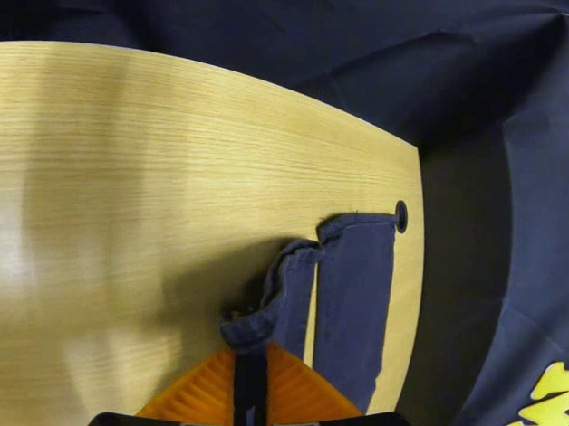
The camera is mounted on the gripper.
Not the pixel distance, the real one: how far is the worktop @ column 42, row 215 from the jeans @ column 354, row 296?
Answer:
32.4 cm.
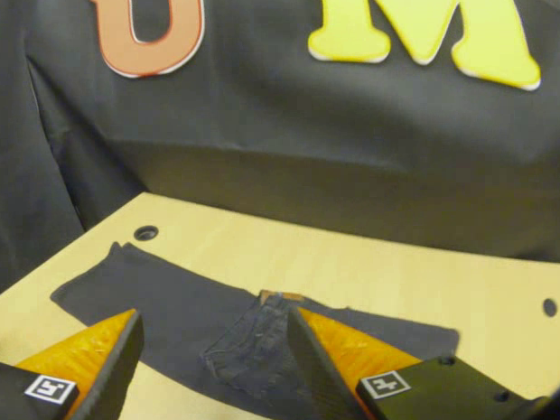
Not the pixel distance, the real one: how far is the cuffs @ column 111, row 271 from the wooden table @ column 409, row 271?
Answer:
55.5 cm.
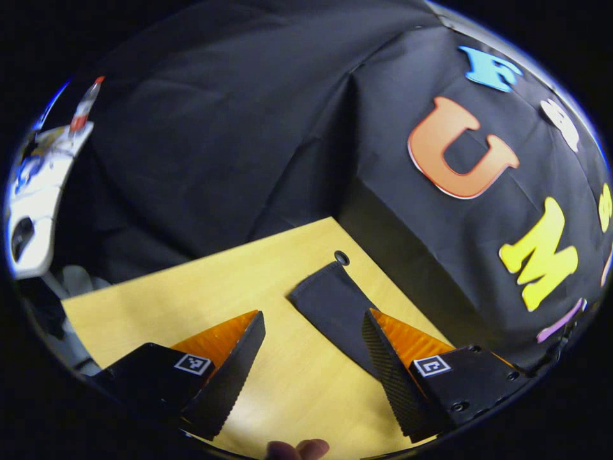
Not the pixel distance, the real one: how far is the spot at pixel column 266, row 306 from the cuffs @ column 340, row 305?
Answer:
16.3 cm.
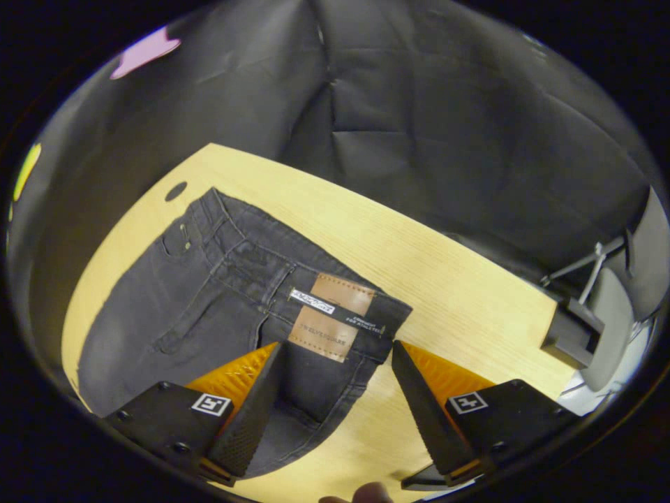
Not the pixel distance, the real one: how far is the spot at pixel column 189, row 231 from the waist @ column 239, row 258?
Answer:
11.1 cm.
